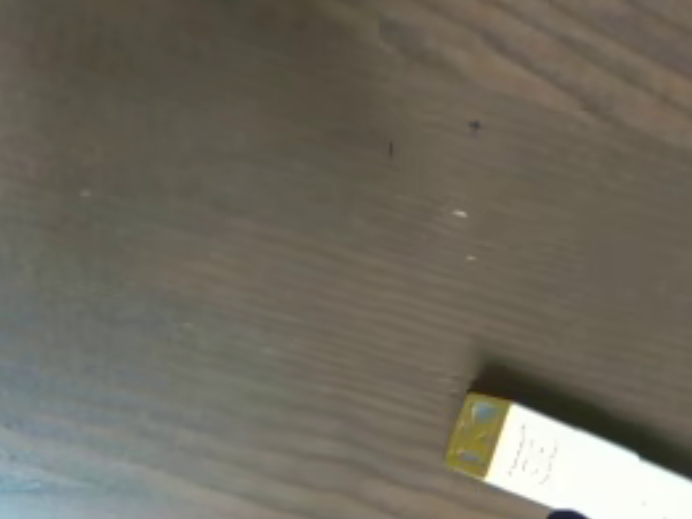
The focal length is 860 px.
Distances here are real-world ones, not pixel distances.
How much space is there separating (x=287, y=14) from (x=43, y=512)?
7.77 inches

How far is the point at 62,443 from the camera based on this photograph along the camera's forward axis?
0.282 metres

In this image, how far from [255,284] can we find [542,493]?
129 mm

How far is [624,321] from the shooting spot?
1.232 ft

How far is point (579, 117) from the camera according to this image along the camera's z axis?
0.369 meters

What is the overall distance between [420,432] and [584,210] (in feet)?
0.377

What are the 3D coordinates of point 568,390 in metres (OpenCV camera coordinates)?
(0.088, 0.053, 0.364)

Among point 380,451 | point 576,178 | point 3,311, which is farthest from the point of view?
point 576,178

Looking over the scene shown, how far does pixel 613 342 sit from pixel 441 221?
0.093 meters

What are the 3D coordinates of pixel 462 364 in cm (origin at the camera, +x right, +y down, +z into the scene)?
(4.4, 4.1, 34.5)

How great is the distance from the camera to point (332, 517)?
321mm

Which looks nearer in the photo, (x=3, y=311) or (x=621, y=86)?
(x=3, y=311)

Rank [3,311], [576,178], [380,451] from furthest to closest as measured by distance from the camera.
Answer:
1. [576,178]
2. [380,451]
3. [3,311]

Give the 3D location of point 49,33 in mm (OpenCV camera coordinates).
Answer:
(-102, -78, 283)

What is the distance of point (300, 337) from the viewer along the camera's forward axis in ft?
1.043

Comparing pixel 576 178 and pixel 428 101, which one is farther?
pixel 576 178

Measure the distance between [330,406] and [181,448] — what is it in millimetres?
58

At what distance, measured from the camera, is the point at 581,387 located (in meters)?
0.366

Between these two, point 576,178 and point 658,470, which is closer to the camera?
point 658,470

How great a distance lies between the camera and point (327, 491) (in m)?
0.321

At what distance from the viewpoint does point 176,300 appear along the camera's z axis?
0.299 metres

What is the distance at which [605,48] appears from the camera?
14.77 inches

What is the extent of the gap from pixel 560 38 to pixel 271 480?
0.695 ft
